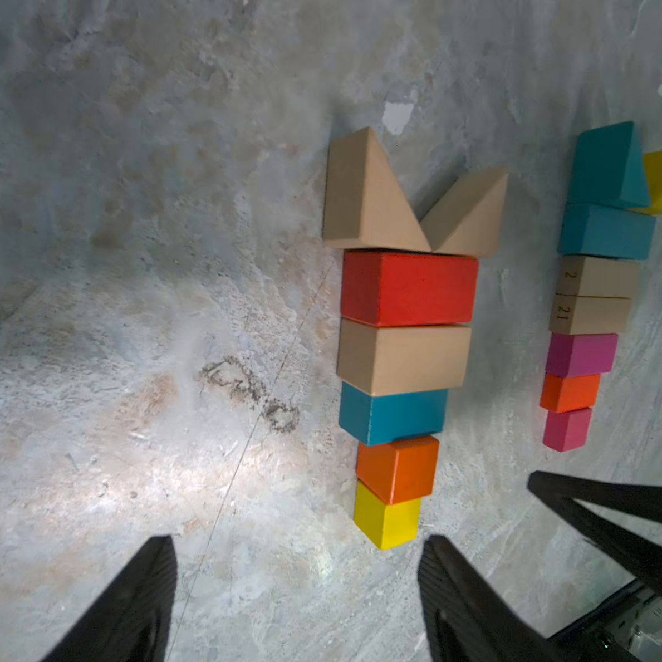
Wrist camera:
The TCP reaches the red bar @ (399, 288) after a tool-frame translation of 5 centimeters to the right, 3 centimeters up and 9 centimeters forward.
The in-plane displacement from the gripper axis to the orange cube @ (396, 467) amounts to 5 centimeters to the right and 5 centimeters down.
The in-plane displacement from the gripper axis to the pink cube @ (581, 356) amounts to 20 centimeters to the right and 4 centimeters down.
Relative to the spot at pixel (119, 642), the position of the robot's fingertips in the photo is higher.
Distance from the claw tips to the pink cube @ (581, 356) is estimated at 26 centimeters.
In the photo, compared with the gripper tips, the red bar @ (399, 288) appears higher.
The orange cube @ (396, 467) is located 10 centimeters from the end effector's fingertips.
